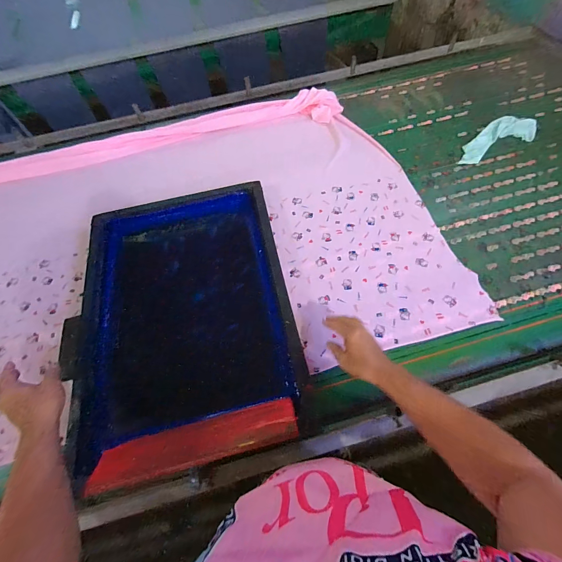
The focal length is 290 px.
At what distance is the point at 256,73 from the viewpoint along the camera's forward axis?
1654 millimetres

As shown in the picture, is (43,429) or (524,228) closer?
(43,429)

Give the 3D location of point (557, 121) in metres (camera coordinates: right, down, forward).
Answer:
(0.967, -0.559, 0.998)

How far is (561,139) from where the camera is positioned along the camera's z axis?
961 millimetres

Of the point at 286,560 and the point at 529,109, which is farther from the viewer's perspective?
the point at 529,109

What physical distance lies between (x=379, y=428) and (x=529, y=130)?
3.637 ft

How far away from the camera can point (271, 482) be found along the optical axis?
427 mm

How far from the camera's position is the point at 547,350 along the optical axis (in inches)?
26.09

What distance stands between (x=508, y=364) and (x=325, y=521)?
0.569 meters

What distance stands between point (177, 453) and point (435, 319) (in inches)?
25.85

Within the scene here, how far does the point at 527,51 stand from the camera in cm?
123.1

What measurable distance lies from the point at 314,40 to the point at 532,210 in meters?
1.413

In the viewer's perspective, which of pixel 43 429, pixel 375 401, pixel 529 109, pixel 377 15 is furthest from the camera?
pixel 377 15

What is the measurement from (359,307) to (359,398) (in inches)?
8.60

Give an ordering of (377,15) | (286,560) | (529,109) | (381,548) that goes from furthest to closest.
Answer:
(377,15) → (529,109) → (286,560) → (381,548)

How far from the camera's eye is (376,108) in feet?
3.573

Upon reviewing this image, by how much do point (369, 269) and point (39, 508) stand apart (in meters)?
0.775

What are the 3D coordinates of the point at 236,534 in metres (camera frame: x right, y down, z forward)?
(-0.058, 0.329, 0.370)

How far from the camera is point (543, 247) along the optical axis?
2.565 ft

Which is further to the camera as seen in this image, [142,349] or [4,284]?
[4,284]

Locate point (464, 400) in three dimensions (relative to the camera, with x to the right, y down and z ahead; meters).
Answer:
(0.400, 0.261, 0.623)

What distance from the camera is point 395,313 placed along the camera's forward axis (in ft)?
2.367

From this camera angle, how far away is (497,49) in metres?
1.257
